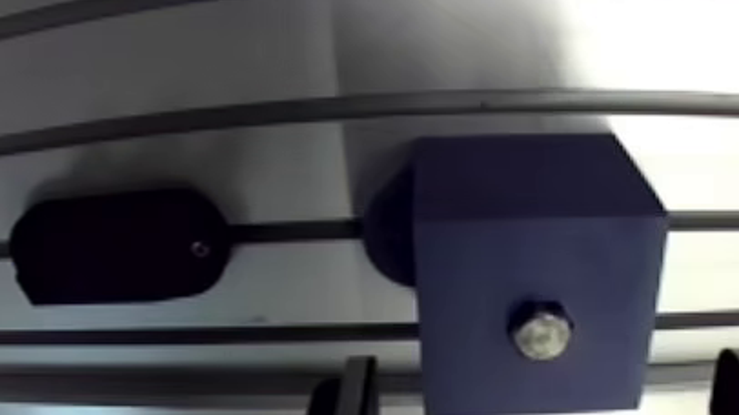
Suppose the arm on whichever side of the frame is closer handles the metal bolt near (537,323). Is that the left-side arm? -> No.
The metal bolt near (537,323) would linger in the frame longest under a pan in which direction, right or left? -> Right.
